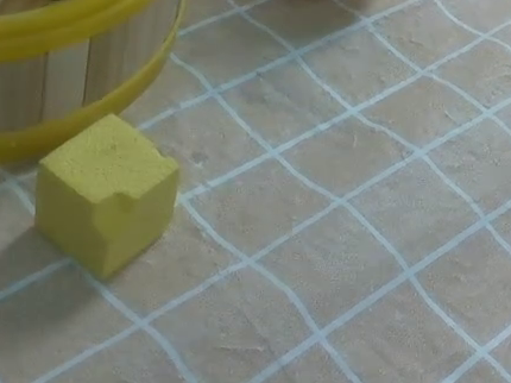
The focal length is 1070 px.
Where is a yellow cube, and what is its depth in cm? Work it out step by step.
Location: (107, 181)
Edges: (60, 248), (149, 141)
Size in the image = sqrt((149 - 60)^2 + (248 - 141)^2) = 139 px
Real size: about 4.9 cm
Distance = focal length * real size / size in the image = 1070 * 4.9 / 139 = 37.7 cm
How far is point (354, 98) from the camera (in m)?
0.50
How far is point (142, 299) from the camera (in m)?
0.38
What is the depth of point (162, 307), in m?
0.38
